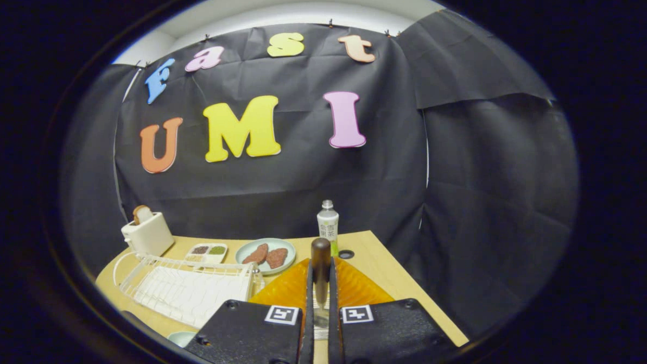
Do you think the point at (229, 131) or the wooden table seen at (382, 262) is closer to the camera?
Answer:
wooden table seen at (382, 262)
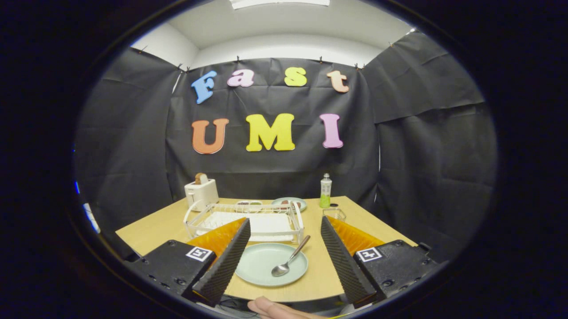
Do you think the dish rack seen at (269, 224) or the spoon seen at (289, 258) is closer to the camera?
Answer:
spoon
